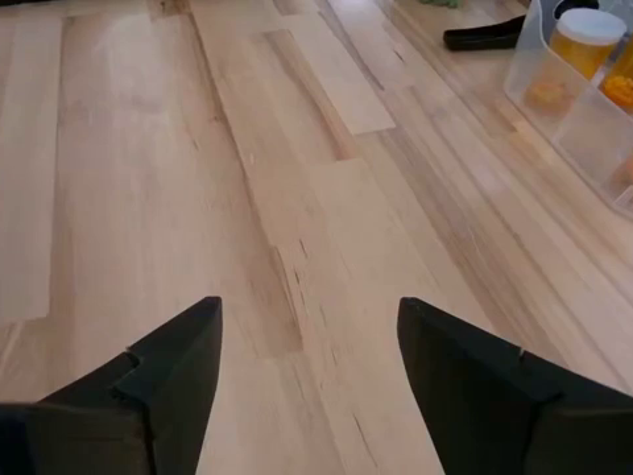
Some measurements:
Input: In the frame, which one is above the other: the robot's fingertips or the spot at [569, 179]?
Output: the spot at [569, 179]
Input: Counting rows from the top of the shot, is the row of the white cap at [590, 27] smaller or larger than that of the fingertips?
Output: smaller
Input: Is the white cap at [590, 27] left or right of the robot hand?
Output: right
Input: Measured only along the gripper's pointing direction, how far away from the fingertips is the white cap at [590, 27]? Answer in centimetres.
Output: 25.6
